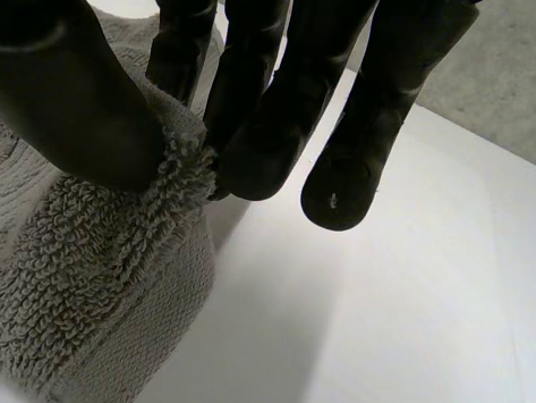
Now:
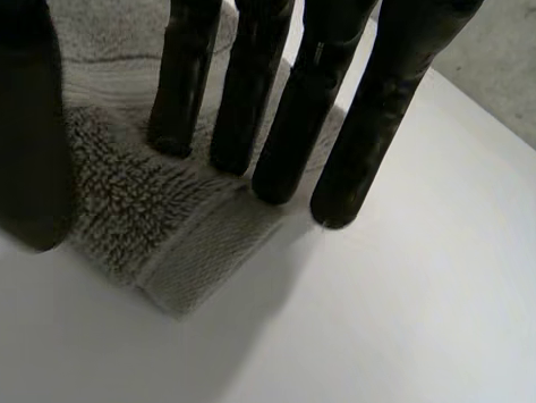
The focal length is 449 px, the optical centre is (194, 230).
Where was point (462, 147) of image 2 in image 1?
[407, 152]
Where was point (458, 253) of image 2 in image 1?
[407, 261]
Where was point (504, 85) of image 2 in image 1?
[440, 84]
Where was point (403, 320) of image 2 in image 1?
[355, 341]
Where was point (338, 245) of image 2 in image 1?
[277, 280]
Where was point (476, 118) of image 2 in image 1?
[420, 120]
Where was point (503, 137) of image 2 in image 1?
[449, 133]
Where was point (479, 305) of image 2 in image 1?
[435, 309]
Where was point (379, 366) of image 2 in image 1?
[332, 394]
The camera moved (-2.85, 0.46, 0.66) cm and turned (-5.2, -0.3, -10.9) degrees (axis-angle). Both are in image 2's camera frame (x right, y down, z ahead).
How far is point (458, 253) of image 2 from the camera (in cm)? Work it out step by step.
In image 1: (407, 261)
Lens distortion: small
Without the rotation = (407, 261) rotated by (5.2, 0.3, 10.9) degrees = (403, 260)
Shift in x = 403 − 458 = -55 px
Pixels from centre = 403 − 194 = 209 px
Depth = (focal length × move right − pixels from centre × move ahead) / shift = (449 × (-2.85) − 209 × 0.66) / (-55) = (-1279.65 − 137.94) / (-55) = -1417.59 / (-55) = 25.8 cm
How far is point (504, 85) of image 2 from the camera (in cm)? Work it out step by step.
In image 1: (440, 84)
Lens distortion: small
Without the rotation = (440, 84) rotated by (5.2, 0.3, 10.9) degrees = (478, 89)
Shift in x = 478 − 504 = -26 px
Pixels from centre = 478 − 194 = 284 px
Depth = (focal length × move right − pixels from centre × move ahead) / shift = (449 × (-2.85) − 284 × 0.66) / (-26) = (-1279.65 − 187.44) / (-26) = -1467.09 / (-26) = 56.4 cm
